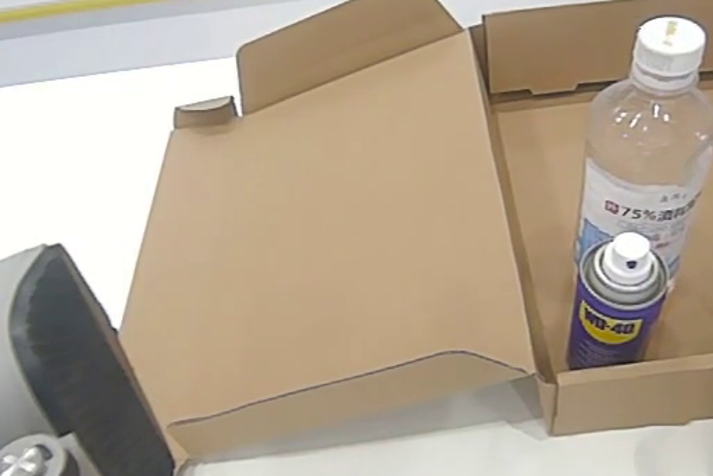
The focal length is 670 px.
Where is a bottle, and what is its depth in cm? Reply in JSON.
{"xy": [652, 125], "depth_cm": 31.8}
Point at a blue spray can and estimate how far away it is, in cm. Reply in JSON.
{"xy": [621, 284], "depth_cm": 31.6}
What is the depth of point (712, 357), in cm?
32.6
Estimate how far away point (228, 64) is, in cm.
63.7
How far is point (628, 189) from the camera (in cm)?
33.7
